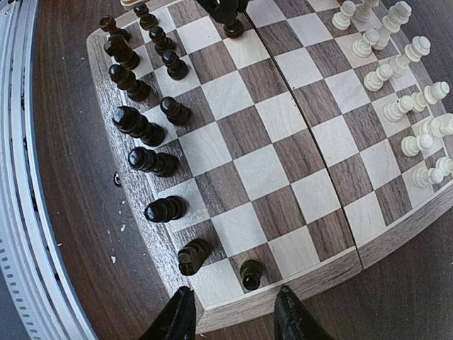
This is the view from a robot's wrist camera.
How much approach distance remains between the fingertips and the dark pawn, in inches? 1.4
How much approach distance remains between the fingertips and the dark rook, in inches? 1.4
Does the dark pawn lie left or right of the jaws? right
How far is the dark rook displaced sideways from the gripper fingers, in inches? left: 0.9
